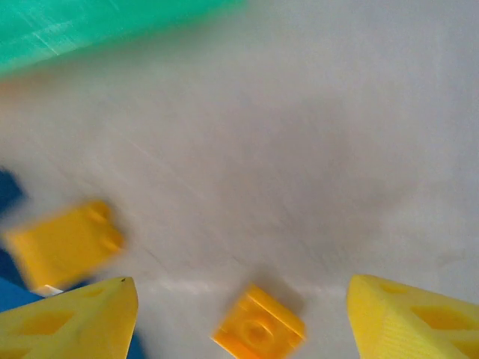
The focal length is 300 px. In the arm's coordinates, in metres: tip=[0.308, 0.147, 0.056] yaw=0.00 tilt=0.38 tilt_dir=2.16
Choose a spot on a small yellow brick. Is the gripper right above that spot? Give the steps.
Small yellow brick: at (258, 329)
Going straight down, the gripper lands at: (261, 241)
Gap right in the picture ≈ 0.000 m
Gap up in the picture ≈ -0.037 m
Picture right, in the arm's axes = (cos(yaw), sin(yaw)) = (cos(0.00), sin(0.00)) = (1.000, 0.000)
Picture up, in the arm's axes = (-sin(yaw), cos(yaw)) = (0.000, 1.000)
Move = gap right × picture right + gap up × picture up = 0.000 × (1.000, 0.000) + (-0.037) × (0.000, 1.000) = (0.000, -0.037) m
Goal = tip + move = (0.308, 0.147) + (0.000, -0.037) = (0.308, 0.110) m
Length of the move = √(0.000² + (-0.037)²) = 0.037 m
Lined up (within 0.02 m)? 0.037 ≥ 0.02, so no
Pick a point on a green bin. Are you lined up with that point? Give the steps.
Green bin: at (97, 30)
Going straight down, the gripper lands at: (261, 241)
Gap right in the picture ≈ -0.053 m
Gap up in the picture ≈ 0.087 m
Picture right, in the arm's axes = (cos(yaw), sin(yaw)) = (cos(0.00), sin(0.00)) = (1.000, 0.000)
Picture up, in the arm's axes = (-sin(yaw), cos(yaw)) = (0.000, 1.000)
Move = gap right × picture right + gap up × picture up = -0.053 × (1.000, 0.000) + 0.087 × (0.000, 1.000) = (-0.053, 0.087) m
Goal = tip + move = (0.308, 0.147) + (-0.053, 0.087) = (0.255, 0.234) m
Length of the move = √((-0.053)² + 0.087²) = 0.102 m
Lined up (within 0.02 m)? 0.102 ≥ 0.02, so no
